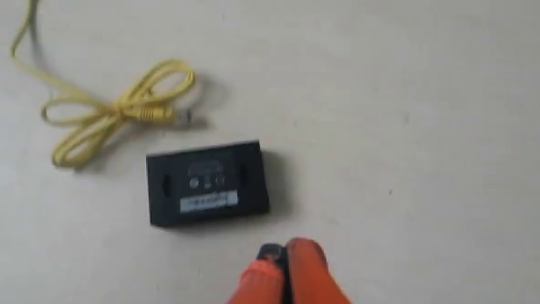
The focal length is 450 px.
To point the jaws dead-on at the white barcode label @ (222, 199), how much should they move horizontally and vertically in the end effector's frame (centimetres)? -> Left by 4.5 cm, down by 6.5 cm.
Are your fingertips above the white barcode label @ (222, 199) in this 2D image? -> No.
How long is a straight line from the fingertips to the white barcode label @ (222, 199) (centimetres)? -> Approximately 19.7 cm.
